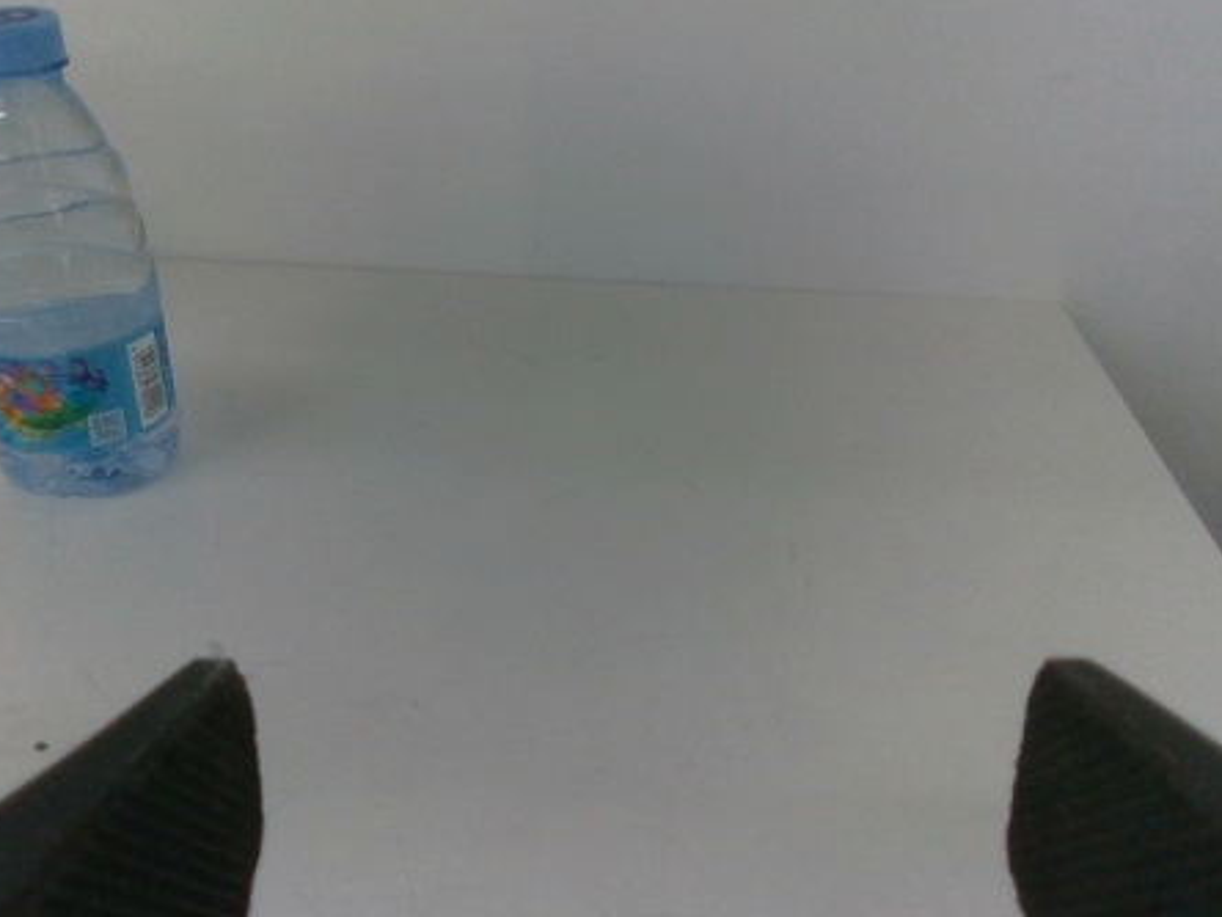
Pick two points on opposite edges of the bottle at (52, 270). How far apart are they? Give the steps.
Real span: about 16.3 cm
Opposite edges: (0, 8), (97, 494)
Span in the image = sqrt((97 - 0)^2 + (494 - 8)^2) = 496 px
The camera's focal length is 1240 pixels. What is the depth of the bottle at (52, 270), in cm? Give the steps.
Depth = focal length * real span / span in the image = 1240 * 16.3 / 496 = 40.8 cm
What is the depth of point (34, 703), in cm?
35.5
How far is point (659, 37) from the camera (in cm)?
57.3
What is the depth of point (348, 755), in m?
0.340
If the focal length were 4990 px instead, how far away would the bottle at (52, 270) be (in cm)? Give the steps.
Depth = focal length * real span / span in the image = 4990 * 16.3 / 496 = 164.0 cm
